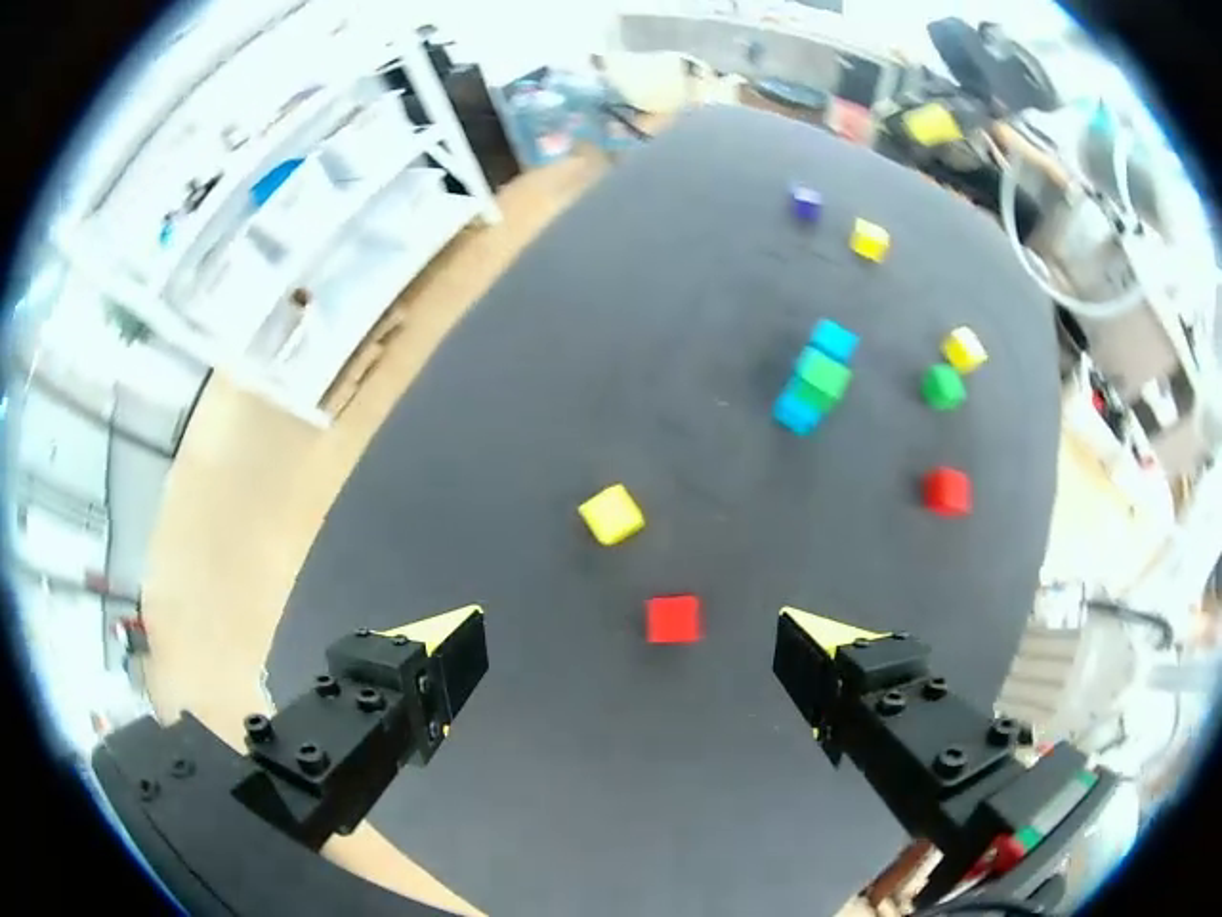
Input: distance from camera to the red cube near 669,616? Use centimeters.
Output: 25.5cm.
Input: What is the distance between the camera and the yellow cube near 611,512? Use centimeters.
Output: 28.0cm.
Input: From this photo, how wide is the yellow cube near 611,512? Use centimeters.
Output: 3.9cm.
